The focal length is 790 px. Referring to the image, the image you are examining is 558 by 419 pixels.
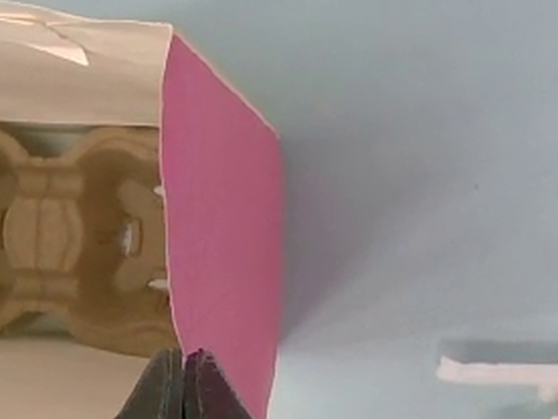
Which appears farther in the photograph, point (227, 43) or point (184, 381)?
point (227, 43)

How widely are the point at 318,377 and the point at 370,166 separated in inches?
4.19

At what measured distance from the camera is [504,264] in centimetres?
39.3

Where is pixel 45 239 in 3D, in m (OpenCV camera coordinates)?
(-0.109, 0.014, 0.361)

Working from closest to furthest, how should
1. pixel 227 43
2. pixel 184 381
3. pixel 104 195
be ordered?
pixel 184 381 → pixel 104 195 → pixel 227 43

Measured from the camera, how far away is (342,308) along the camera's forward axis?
1.291 ft

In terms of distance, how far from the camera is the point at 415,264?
39.4cm

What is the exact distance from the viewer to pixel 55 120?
0.357 metres

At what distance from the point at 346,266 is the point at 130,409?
291 mm

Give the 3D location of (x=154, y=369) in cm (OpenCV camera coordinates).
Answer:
(-2.1, 2.6, 12.8)

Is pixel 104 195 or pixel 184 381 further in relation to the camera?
pixel 104 195

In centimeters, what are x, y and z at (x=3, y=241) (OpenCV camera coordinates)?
(-13.2, 1.5, 36.6)

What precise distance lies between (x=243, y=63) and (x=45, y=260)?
0.449 ft

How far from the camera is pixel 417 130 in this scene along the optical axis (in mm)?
396

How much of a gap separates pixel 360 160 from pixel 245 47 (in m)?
0.080

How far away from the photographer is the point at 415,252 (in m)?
0.394

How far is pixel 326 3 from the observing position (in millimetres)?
399

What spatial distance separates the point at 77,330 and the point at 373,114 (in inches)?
6.95

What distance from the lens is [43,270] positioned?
36.1 centimetres

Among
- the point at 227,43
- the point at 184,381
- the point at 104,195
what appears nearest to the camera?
the point at 184,381

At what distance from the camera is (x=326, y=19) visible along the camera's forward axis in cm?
39.9

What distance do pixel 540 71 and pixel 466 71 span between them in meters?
0.035
